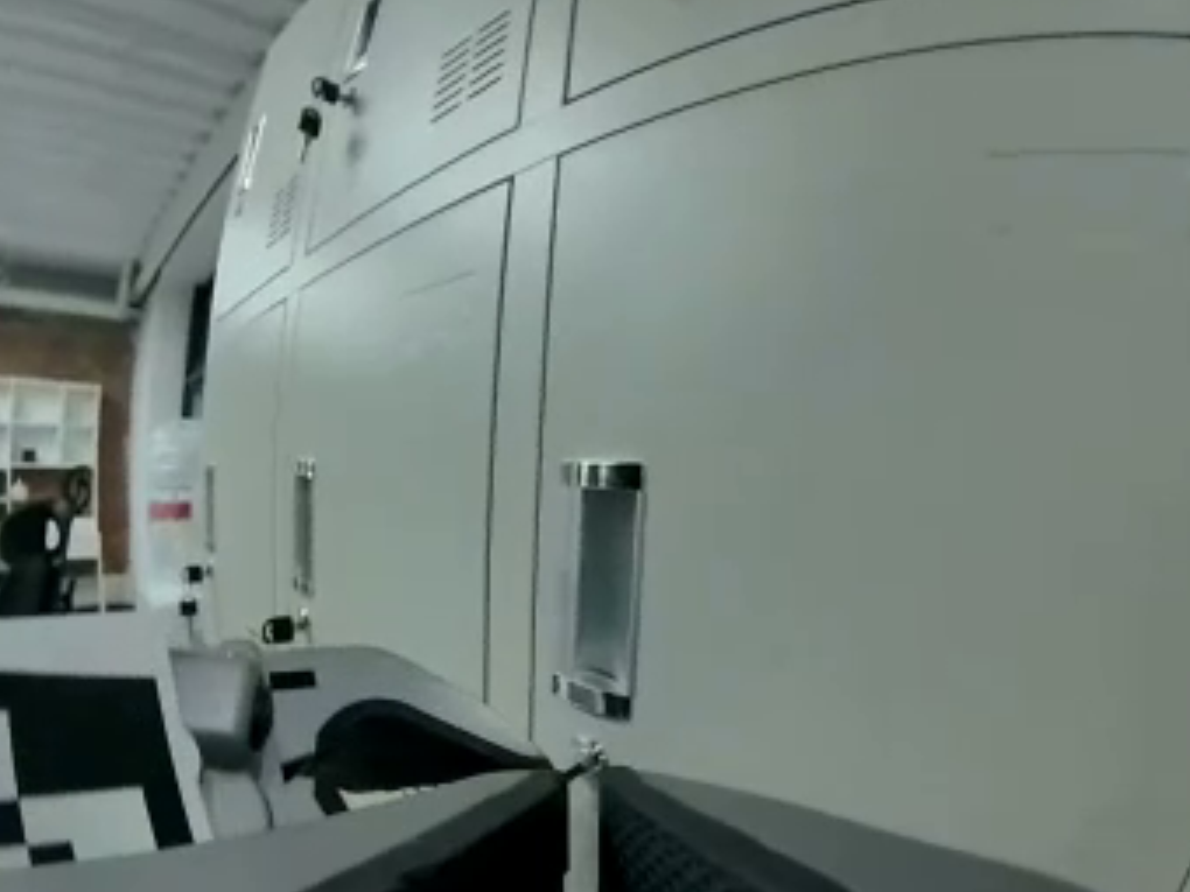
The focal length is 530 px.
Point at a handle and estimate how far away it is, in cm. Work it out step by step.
Pixel: (607, 487)
Edge pixels: (593, 714), (605, 463)
Apparent span = sqrt((605 - 593)^2 + (714 - 463)^2) = 251 px
Real span ≈ 10.8 cm
Depth = focal length * real span / apparent span = 530 * 10.8 / 251 = 22.8 cm
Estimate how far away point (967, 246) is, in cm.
13.1
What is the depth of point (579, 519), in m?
0.224
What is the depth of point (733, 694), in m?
0.183
